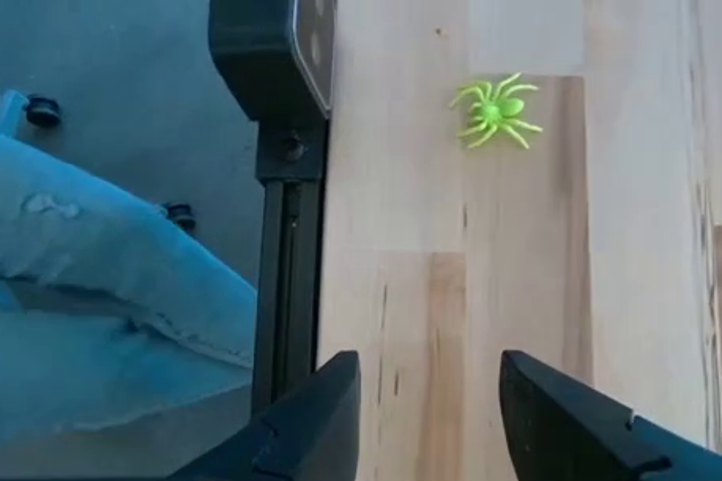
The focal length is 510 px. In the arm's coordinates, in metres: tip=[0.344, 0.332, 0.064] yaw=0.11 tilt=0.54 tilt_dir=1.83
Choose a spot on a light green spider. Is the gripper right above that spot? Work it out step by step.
Light green spider: pixel (497, 109)
Spot straight below the gripper: (440, 373)
Offset right in the picture ≈ 0.023 m
Offset up in the picture ≈ 0.095 m
Picture right, in the arm's axes = (cos(yaw), sin(yaw)) = (cos(0.11), sin(0.11)) = (0.994, 0.110)
Picture up, in the arm's axes = (-sin(yaw), cos(yaw)) = (-0.110, 0.994)
Move = offset right * picture right + offset up * picture up = 0.023 * (0.994, 0.110) + 0.095 * (-0.110, 0.994) = (0.012, 0.097) m
Target = tip + move = (0.344, 0.332) + (0.012, 0.097) = (0.356, 0.429) m
Distance to move = sqrt(0.012^2 + 0.097^2) = 0.098 m
Lined up (within 0.02 m)? 0.098 >= 0.02, so no
